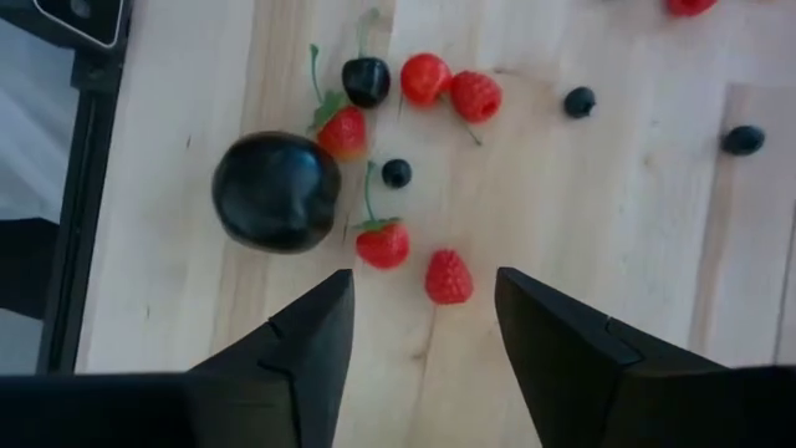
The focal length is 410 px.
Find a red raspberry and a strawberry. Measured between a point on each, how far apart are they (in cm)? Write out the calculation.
Red raspberry: pixel (449, 276), depth ≈ 19.8 cm
Strawberry: pixel (382, 244), depth ≈ 19.8 cm
Offset across the image ≈ 3.6 cm
Depth offset = 19.8 - 19.8 = 0.0 cm
Distance = √(offset across the image² + depth offset²) = √(3.6² + 0.0²) = 3.6 cm
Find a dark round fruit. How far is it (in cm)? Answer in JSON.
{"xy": [276, 193], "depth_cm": 16.8}
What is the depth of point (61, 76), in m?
0.220
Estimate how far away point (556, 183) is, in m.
0.211
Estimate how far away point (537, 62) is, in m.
0.211
